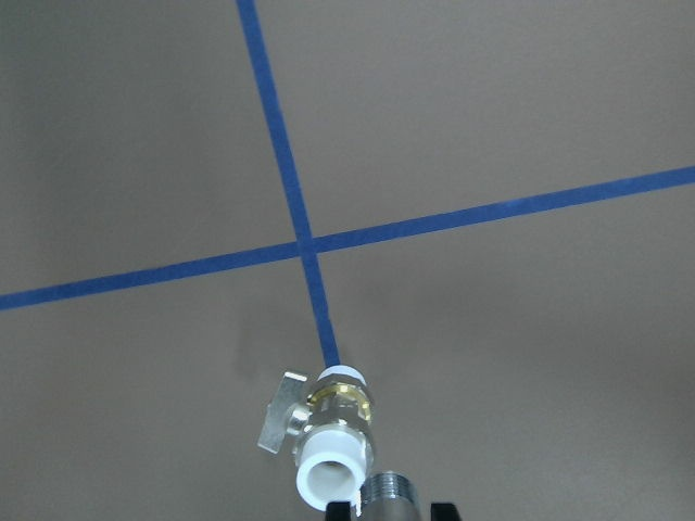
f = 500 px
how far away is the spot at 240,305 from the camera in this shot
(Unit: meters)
Maybe 0.32 m.
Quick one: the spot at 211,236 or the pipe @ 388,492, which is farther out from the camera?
The spot at 211,236 is more distant.
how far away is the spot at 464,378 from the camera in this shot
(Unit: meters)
0.33 m from the camera.
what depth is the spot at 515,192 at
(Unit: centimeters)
The camera is 30 cm from the spot at 515,192.
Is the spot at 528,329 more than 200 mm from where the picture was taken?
yep
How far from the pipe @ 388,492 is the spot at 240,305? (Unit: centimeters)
approx 19 cm
